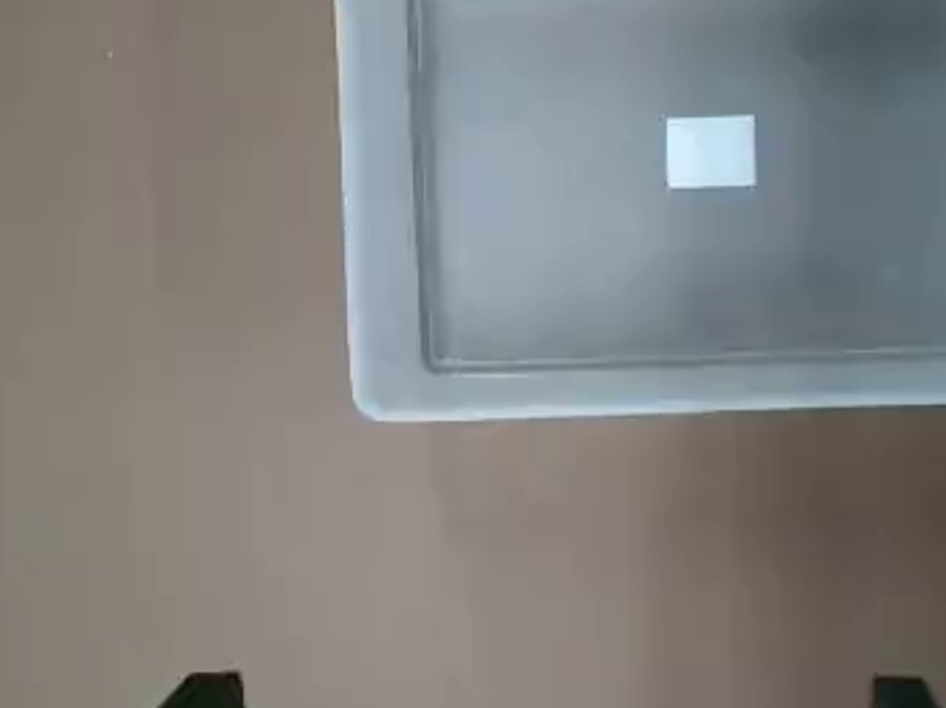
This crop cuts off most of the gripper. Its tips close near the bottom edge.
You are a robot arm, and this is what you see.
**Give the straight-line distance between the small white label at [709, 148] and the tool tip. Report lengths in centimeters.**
42.8 cm

